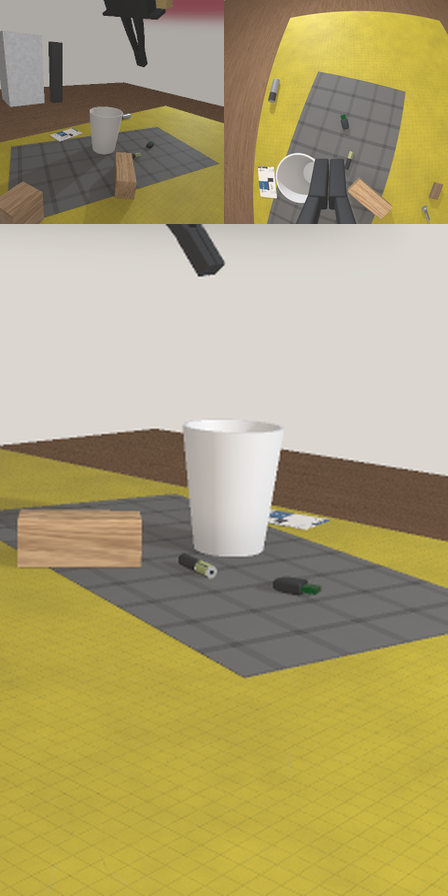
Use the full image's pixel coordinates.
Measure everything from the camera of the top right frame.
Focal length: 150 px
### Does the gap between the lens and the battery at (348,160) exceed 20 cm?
Yes.

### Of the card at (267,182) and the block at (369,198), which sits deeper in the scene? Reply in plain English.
Depth comparison of the card at (267,182) and the block at (369,198): the farther is the card.

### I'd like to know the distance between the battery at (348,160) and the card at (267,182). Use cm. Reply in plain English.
A straight line from the battery at (348,160) to the card at (267,182) would be 22.4 cm long.

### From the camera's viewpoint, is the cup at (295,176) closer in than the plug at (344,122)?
Yes.

